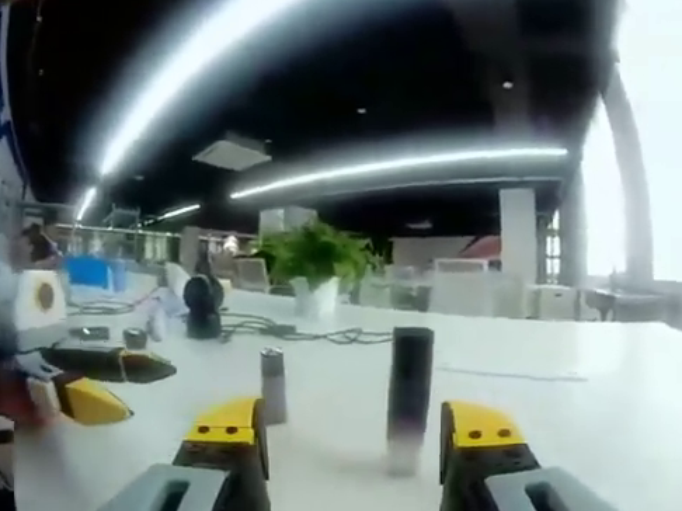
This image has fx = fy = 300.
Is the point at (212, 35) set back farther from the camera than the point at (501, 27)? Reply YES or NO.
YES

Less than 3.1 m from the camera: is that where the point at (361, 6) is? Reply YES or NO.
YES

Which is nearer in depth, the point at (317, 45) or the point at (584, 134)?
The point at (317, 45) is closer.

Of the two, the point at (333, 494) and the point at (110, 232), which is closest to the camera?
It's the point at (333, 494).

